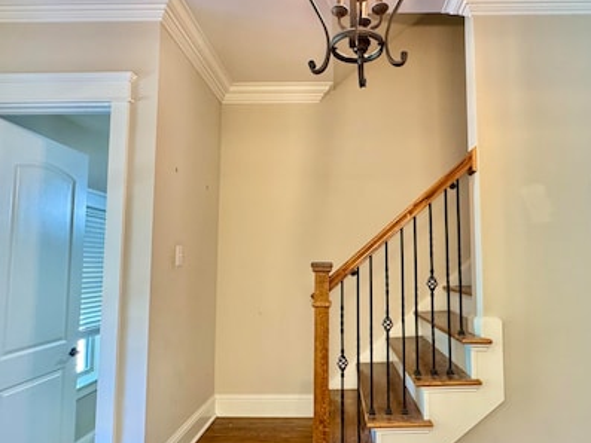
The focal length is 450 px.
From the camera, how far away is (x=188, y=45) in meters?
2.73

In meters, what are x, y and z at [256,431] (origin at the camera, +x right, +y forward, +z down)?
(-0.25, 2.98, 1.40)

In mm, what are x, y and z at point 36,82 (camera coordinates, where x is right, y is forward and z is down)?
(-1270, 2363, -685)

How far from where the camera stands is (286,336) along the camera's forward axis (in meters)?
3.34

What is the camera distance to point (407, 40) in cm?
326

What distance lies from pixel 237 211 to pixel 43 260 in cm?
129

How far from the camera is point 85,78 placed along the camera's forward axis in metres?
2.33

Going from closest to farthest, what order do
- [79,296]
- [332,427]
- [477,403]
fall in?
[477,403] → [332,427] → [79,296]

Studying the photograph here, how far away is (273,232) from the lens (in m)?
3.42

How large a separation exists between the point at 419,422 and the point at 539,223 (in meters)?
1.13

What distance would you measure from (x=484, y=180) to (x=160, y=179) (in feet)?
5.41

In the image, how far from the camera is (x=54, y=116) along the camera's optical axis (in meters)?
3.34

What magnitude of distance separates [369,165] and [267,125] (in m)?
0.85

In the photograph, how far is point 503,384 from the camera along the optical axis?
2.05 metres

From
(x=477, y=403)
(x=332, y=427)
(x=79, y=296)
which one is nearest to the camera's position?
(x=477, y=403)

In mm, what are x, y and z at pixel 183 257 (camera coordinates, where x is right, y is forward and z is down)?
(-643, 2689, 218)

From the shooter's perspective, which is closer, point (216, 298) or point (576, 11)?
point (576, 11)

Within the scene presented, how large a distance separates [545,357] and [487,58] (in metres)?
1.53

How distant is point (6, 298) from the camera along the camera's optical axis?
101 inches

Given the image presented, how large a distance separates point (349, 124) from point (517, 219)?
5.23ft

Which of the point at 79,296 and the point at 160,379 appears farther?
the point at 79,296

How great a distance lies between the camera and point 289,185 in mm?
3431

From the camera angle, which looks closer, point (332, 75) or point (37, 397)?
point (37, 397)
